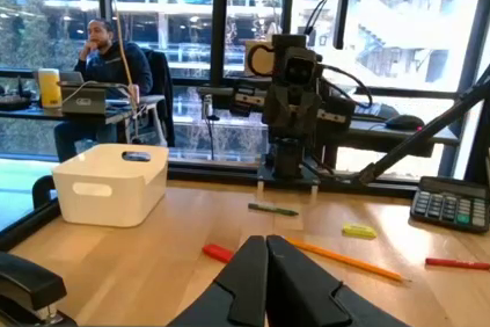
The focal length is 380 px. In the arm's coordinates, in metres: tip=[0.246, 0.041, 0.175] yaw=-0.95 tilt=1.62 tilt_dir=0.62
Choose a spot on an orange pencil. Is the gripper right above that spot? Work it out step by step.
Orange pencil: pixel (385, 271)
Spot straight below the gripper: below the image
Error right in the image: about 0.187 m
Error up in the image: about 0.314 m
Image right, in the arm's axes = (cos(yaw), sin(yaw)) = (cos(-0.95), sin(-0.95)) = (0.582, -0.813)
Image up, in the arm's axes = (-sin(yaw), cos(yaw)) = (0.813, 0.582)
Move = error right * image right + error up * image up = 0.187 * (0.582, -0.813) + 0.314 * (0.813, 0.582) = (0.364, 0.031) m
Goal = tip + move = (0.246, 0.041) + (0.364, 0.031) = (0.610, 0.072) m
Distance to move = sqrt(0.364^2 + 0.031^2) = 0.365 m
Lined up (within 0.02 m)? 0.365 >= 0.02, so no
